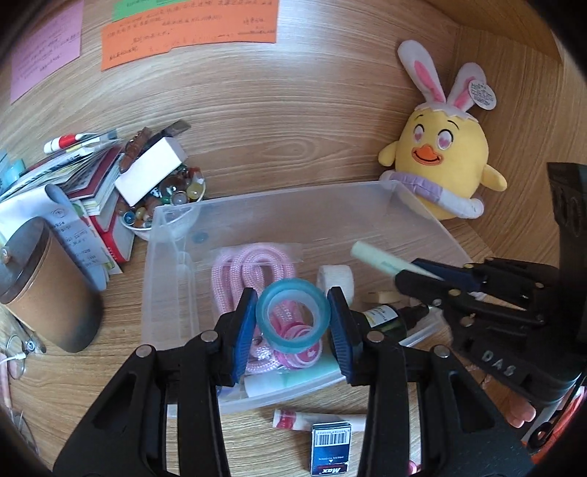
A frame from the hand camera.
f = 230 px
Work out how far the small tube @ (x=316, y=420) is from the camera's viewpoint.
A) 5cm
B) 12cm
B
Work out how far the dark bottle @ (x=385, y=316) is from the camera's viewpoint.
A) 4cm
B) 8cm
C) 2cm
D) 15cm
D
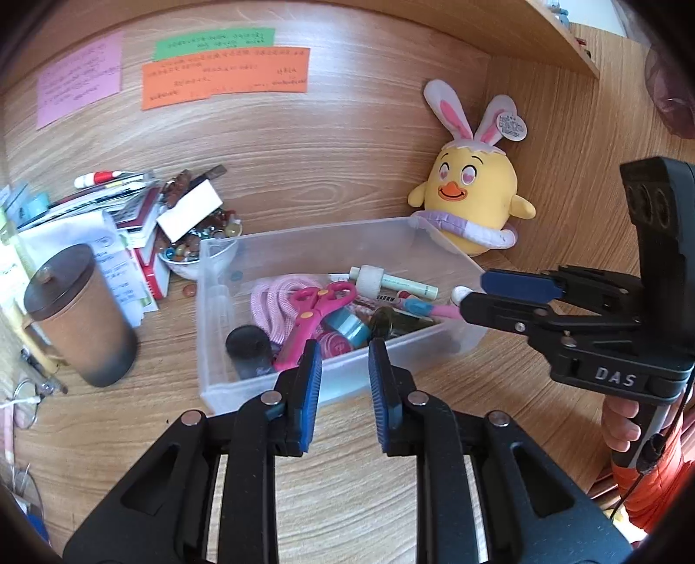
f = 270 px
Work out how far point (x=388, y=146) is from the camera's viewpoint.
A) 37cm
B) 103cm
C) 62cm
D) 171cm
A
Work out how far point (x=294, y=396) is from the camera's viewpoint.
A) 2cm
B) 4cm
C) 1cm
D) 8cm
D
